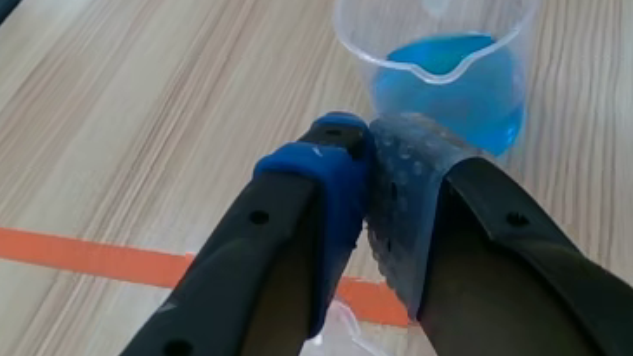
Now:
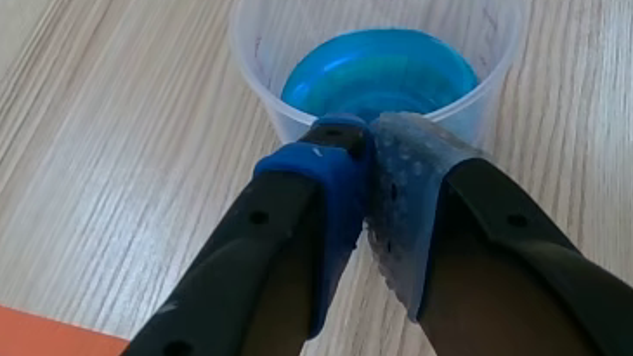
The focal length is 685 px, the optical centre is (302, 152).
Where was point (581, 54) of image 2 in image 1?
[607, 47]
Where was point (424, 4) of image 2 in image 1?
[482, 7]
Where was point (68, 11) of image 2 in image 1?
[202, 55]
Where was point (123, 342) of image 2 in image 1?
hidden
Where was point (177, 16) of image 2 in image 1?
[286, 51]
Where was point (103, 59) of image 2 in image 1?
[230, 84]
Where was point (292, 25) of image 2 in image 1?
[376, 28]
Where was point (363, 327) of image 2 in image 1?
hidden
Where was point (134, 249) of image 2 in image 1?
hidden
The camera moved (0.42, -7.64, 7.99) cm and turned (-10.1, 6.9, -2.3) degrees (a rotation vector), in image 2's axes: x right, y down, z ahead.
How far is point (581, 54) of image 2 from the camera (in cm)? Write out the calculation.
In image 1: (607, 47)
Lens distortion: small
Corrected for the turn = (607, 47) rotated by (10.1, -6.9, 2.3) degrees = (529, -63)
Parallax in y = -63 − 54 = -117 px
Pixels from centre = -63 − 152 = -215 px
Depth = (focal length × move down − pixels from centre × move ahead) / parallax = (685 × (-7.64) − (-215) × 7.99) / (-117) = (-5233.4 − (-1717.85)) / (-117) = -3515.55 / (-117) = 30.0 cm
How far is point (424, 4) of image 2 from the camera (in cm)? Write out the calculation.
In image 1: (482, 7)
Lens distortion: small
Corrected for the turn = (482, 7) rotated by (10.1, -6.9, 2.3) degrees = (411, -114)
Parallax in y = -114 − 4 = -118 px
Pixels from centre = -114 − 152 = -266 px
Depth = (focal length × move down − pixels from centre × move ahead) / parallax = (685 × (-7.64) − (-266) × 7.99) / (-118) = (-5233.4 − (-2125.34)) / (-118) = -3108.06 / (-118) = 26.3 cm
